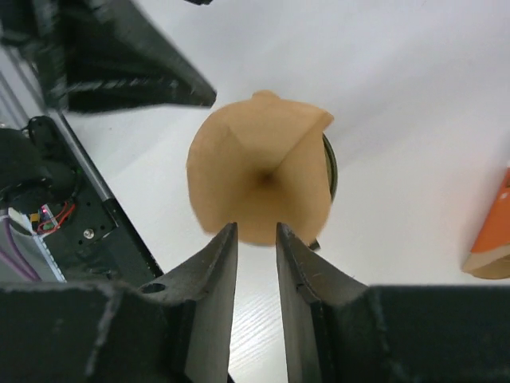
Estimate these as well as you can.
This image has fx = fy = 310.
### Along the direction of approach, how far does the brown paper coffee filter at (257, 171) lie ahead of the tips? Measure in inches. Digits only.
4.3

